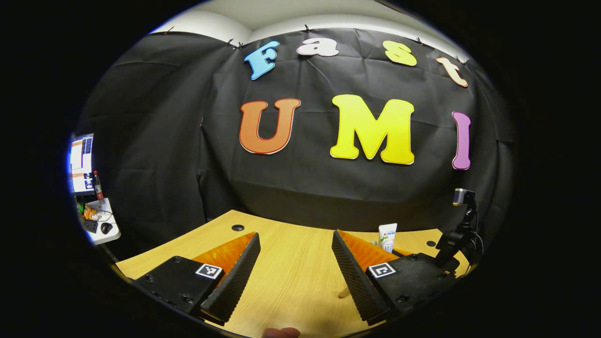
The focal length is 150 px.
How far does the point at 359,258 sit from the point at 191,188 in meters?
0.88

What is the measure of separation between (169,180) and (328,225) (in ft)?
2.73

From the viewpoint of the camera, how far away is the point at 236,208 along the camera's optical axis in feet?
2.48

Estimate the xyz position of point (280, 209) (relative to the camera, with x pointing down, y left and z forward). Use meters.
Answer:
(0.206, 0.088, 0.690)

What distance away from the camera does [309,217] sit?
662 mm

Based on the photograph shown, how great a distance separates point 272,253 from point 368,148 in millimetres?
579

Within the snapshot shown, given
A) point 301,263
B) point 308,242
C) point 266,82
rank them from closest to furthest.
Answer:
1. point 301,263
2. point 308,242
3. point 266,82

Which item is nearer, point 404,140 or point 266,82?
point 404,140

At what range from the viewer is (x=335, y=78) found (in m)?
0.62

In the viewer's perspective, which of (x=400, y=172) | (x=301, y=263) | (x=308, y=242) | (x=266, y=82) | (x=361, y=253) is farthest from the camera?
(x=266, y=82)

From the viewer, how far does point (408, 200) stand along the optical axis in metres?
0.54

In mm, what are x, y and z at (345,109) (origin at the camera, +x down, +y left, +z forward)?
(-319, -209, 602)

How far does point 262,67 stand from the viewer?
0.71 meters

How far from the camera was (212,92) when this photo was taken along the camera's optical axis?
2.375 ft

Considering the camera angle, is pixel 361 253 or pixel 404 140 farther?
pixel 404 140

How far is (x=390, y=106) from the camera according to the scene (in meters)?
0.54

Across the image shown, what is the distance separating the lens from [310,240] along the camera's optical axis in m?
0.47

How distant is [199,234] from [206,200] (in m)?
0.40

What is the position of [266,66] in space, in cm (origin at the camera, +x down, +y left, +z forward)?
(-74.2, 20.3, 70.8)

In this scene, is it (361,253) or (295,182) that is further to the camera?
(295,182)

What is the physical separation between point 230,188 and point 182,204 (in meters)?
0.31

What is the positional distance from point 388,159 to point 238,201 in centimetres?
77.2

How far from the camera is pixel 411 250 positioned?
34.6 centimetres
